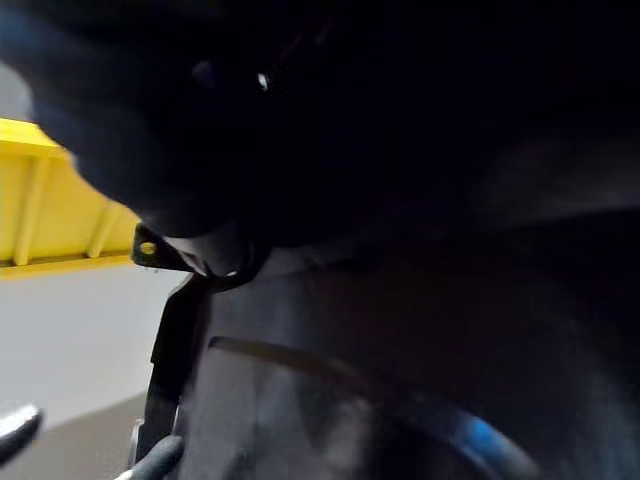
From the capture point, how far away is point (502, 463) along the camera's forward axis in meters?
0.112

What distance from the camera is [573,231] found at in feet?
0.403

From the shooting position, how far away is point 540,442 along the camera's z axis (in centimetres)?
11.3

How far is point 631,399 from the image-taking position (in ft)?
0.316

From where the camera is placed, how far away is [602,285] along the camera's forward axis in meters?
0.113

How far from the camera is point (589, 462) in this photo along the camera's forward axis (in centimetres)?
10.0
